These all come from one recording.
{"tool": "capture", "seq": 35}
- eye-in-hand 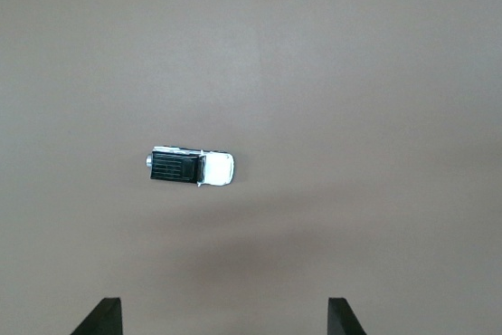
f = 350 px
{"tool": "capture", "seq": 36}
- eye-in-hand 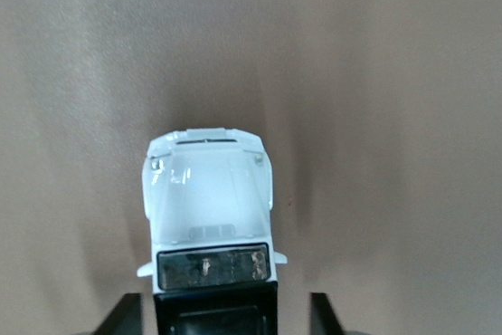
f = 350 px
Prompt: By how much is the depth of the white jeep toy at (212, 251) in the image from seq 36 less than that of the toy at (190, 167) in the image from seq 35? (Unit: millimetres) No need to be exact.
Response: 399 millimetres

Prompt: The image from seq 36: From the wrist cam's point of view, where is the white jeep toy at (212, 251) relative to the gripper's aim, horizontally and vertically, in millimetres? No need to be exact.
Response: 2 millimetres left; 37 millimetres up

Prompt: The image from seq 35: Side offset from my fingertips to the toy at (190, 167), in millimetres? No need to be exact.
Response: 76 millimetres left

